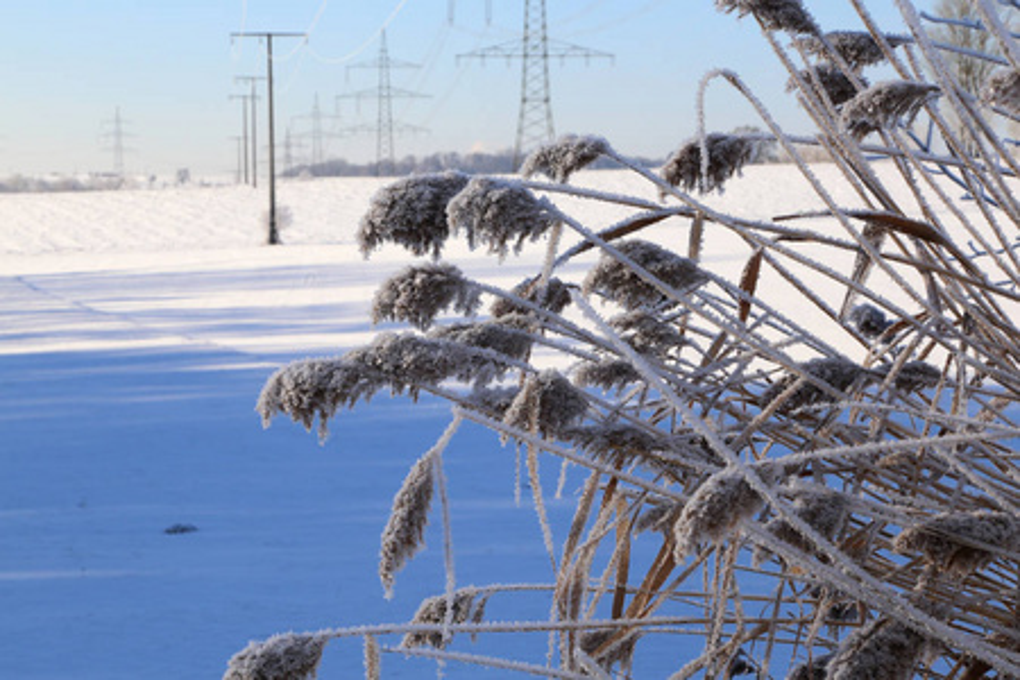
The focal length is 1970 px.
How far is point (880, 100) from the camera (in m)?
2.47
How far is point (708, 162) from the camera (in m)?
2.73
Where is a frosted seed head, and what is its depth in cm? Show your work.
Position in the image: (406, 522)
Edge pixels: (386, 592), (429, 454)
Apparent size = √((429 − 386)² + (592 − 454)²) = 145 px
Actual size ≈ 16.0 cm
Distance = focal length × actual size ÷ apparent size = 1970 × 16.0 ÷ 145 = 217.4 cm
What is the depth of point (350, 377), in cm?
232.1
